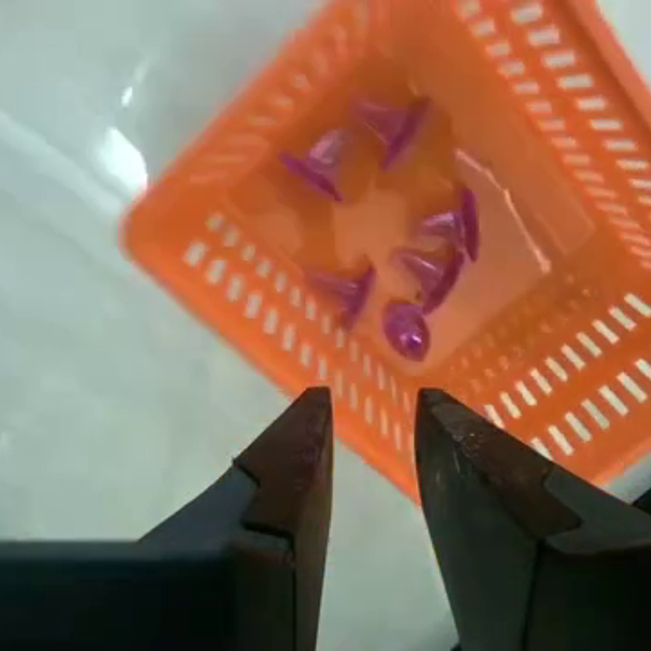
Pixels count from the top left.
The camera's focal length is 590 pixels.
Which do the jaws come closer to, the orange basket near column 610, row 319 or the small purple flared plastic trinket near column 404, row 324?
The small purple flared plastic trinket.

